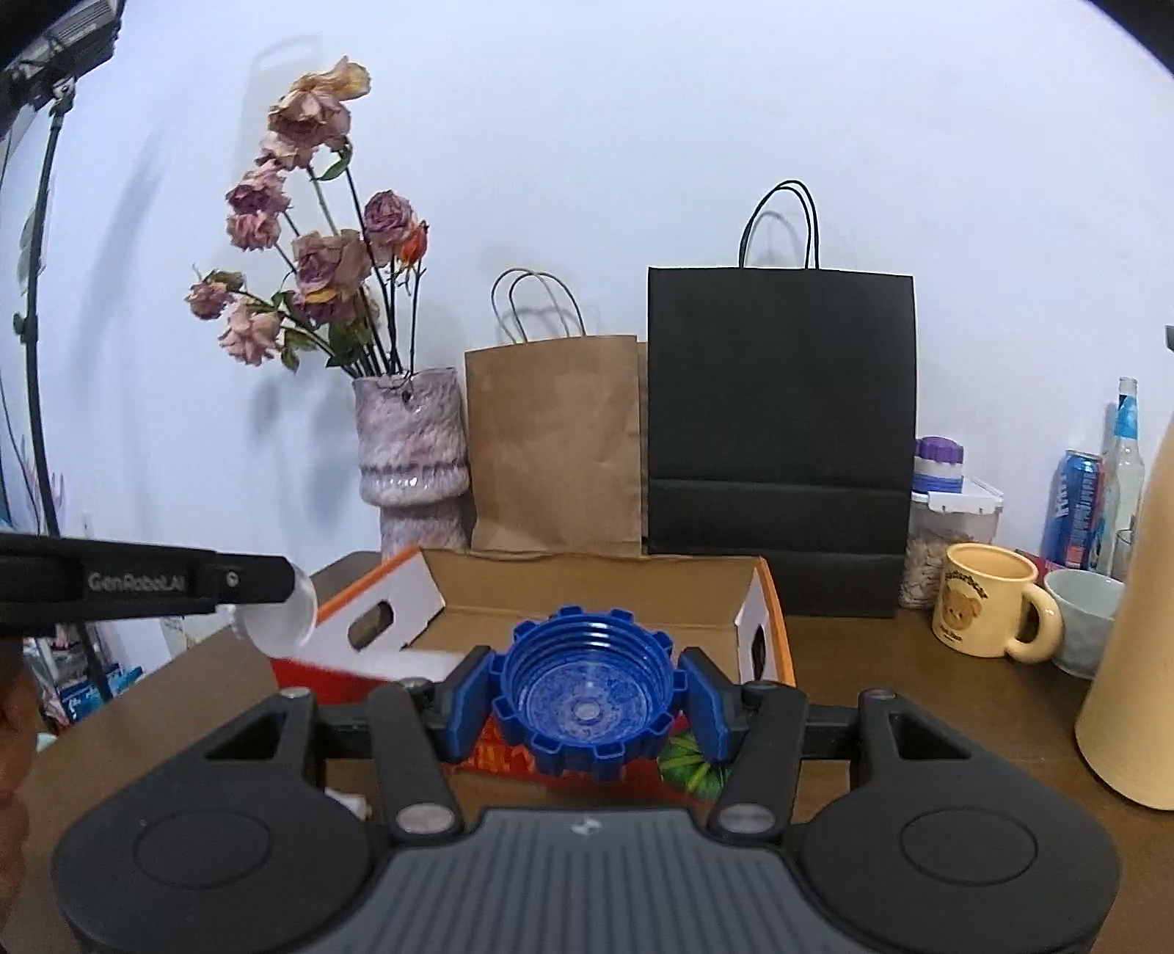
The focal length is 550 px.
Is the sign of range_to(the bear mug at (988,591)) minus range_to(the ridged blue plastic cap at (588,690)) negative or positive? positive
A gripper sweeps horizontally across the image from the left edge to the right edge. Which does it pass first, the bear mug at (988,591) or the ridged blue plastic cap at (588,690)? the ridged blue plastic cap
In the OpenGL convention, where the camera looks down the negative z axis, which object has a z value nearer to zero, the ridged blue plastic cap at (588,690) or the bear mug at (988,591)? the ridged blue plastic cap
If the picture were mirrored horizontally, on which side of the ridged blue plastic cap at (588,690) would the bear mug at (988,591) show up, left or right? left
